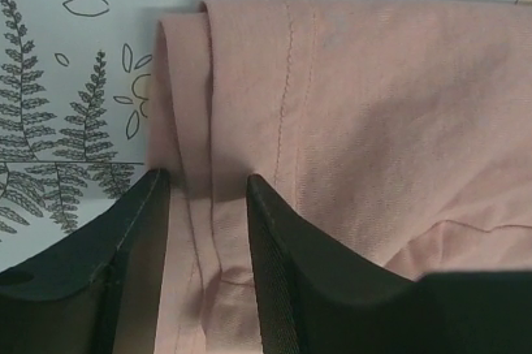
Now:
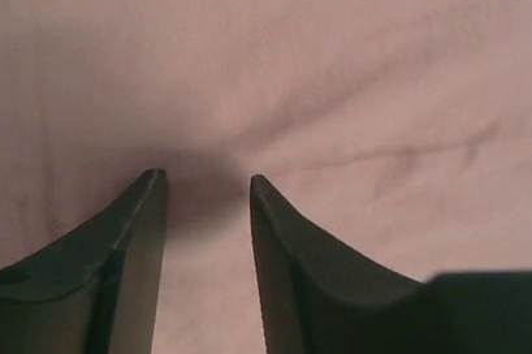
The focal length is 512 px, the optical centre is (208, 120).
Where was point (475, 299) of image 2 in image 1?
on the gripper
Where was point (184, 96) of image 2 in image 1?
out of view
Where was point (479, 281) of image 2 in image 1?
on the gripper
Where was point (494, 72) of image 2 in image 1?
out of view
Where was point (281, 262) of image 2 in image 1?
on the gripper
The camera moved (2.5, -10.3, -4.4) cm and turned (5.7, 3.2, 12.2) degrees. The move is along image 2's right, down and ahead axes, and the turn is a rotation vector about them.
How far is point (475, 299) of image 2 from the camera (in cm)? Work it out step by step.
In image 1: it moves with the camera, so can't triangulate
Estimated depth: about 3.2 cm
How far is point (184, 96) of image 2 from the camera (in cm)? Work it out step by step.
In image 1: out of view, so can't triangulate
Estimated depth: about 14.5 cm
